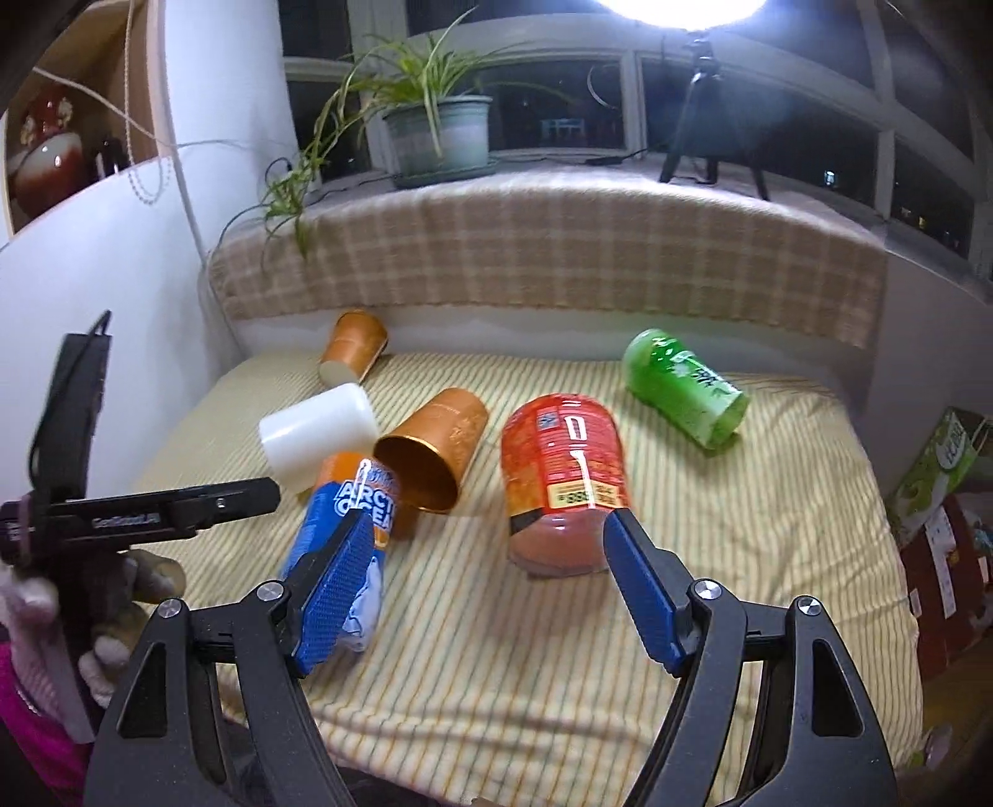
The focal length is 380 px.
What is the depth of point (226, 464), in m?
0.355
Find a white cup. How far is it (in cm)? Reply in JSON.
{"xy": [316, 428], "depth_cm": 28.8}
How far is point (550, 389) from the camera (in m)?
0.391
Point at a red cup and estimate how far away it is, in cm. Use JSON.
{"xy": [561, 478], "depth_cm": 20.1}
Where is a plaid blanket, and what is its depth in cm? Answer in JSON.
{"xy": [547, 247], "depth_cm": 35.7}
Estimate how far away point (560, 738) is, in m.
0.151
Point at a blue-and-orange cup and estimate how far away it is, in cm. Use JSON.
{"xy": [323, 509], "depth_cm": 21.6}
